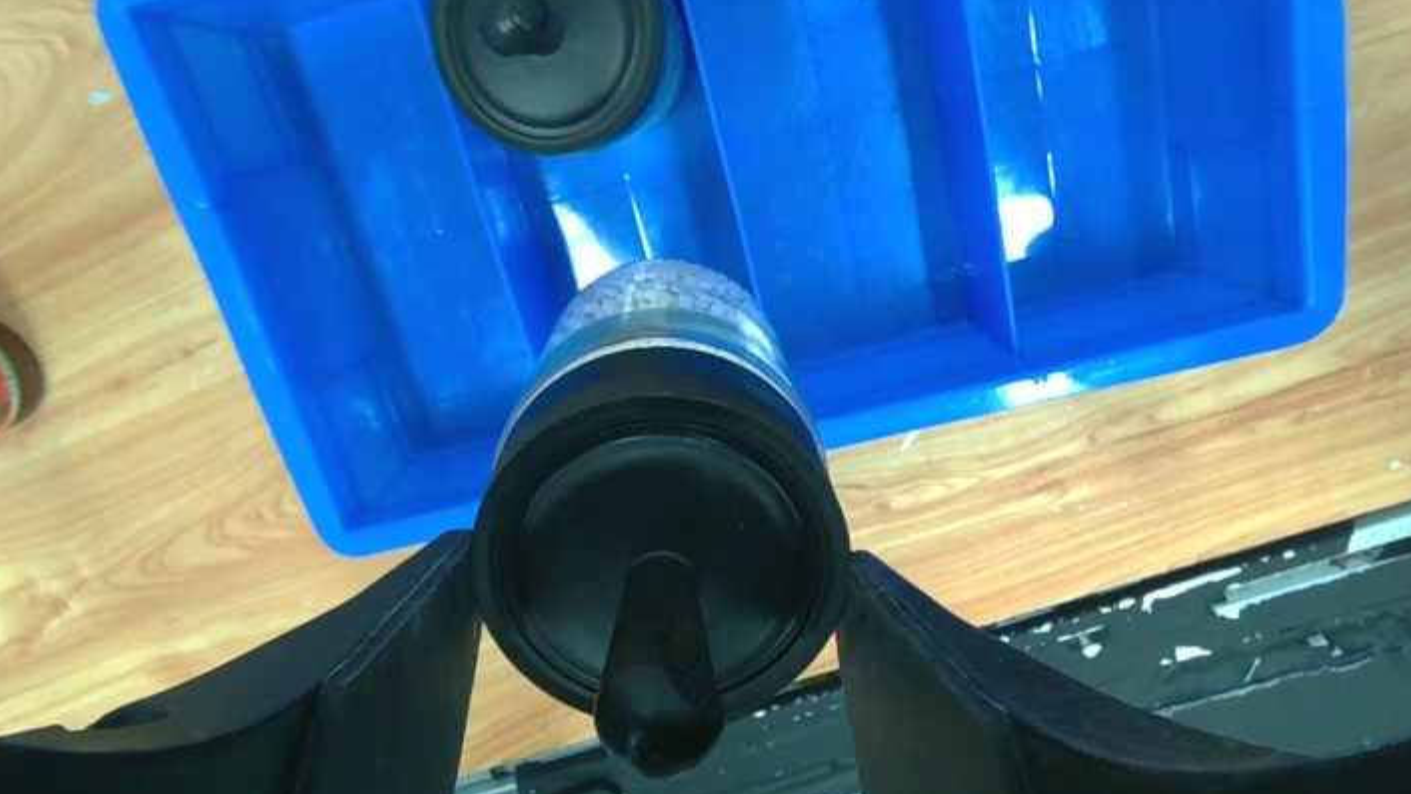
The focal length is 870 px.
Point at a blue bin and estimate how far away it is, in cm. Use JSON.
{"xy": [1062, 93], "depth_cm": 32.0}
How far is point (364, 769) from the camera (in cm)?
9.1
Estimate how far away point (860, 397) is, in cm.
29.8
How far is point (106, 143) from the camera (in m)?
0.354
